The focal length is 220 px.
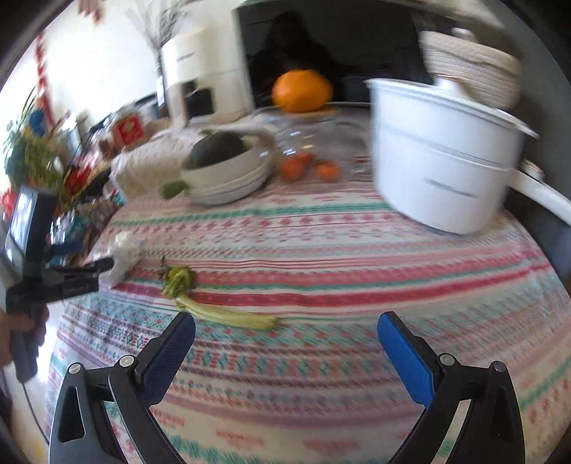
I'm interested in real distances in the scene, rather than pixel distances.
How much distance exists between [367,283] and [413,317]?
6.0 cm

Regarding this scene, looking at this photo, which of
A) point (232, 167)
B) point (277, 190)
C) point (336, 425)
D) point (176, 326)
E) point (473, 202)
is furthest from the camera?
point (277, 190)

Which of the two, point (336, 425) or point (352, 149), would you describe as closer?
point (336, 425)

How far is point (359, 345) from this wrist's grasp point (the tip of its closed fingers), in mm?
86

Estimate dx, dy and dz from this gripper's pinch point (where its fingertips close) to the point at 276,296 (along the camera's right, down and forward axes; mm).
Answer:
(-11, 9, 87)

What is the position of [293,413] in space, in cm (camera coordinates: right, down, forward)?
(0.5, 12.5, 13.6)

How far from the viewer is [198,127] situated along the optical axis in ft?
1.41

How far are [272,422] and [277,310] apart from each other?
105mm

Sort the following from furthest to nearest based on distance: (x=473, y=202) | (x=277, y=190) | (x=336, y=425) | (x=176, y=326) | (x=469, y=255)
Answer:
1. (x=277, y=190)
2. (x=469, y=255)
3. (x=473, y=202)
4. (x=336, y=425)
5. (x=176, y=326)

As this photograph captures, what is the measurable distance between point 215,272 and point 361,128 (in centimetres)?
28.9

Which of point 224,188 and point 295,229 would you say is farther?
point 224,188

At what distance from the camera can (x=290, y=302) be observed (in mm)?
209

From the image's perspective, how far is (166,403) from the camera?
14.1cm

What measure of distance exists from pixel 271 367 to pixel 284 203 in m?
0.23

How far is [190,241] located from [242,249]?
8.8 centimetres

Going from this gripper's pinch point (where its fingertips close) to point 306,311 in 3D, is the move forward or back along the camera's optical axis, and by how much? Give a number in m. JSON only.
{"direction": "forward", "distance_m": 0.072}

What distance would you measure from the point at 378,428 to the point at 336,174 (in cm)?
35.0

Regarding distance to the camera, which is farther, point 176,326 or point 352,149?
point 352,149

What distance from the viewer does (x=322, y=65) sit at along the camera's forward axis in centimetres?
28.1

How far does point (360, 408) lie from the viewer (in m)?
0.13

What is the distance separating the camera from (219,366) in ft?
0.56

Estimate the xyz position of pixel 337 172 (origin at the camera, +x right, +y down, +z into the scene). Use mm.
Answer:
(85, -131, 346)

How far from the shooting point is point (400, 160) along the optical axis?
0.726 ft

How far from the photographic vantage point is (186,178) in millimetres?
313

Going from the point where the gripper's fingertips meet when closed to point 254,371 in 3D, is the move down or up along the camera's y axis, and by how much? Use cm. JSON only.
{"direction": "down", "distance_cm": 6.5}

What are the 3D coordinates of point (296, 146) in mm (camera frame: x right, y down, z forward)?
(15, -165, 320)

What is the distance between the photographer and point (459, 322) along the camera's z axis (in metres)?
0.16
